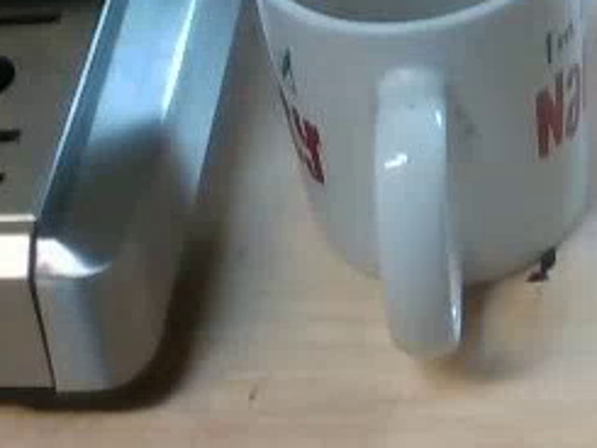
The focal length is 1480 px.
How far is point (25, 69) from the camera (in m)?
0.41
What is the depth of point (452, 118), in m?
0.35
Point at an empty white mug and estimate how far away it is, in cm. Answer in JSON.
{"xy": [425, 35], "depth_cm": 33.6}
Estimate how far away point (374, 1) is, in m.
0.41
